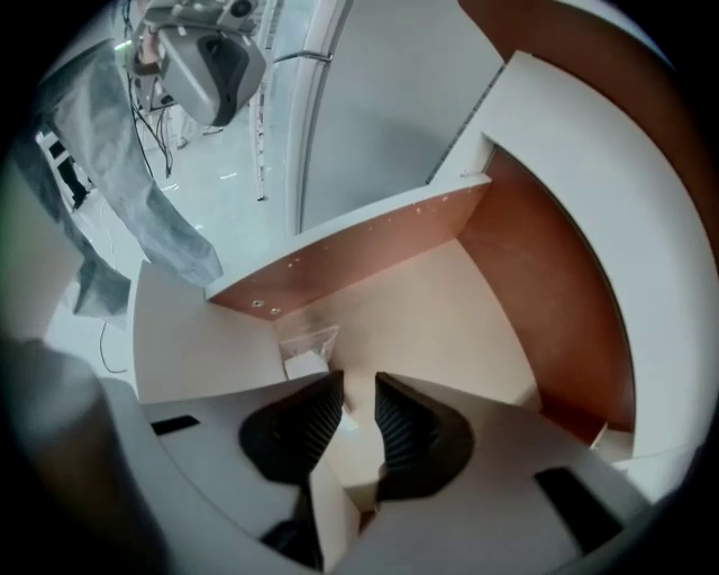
closer: the surface at (x=461, y=316) or the surface at (x=462, y=174):
the surface at (x=462, y=174)
the surface at (x=320, y=184) depth from viewpoint:
16.3 inches
the surface at (x=409, y=283) z distance from camera:
8.0 inches
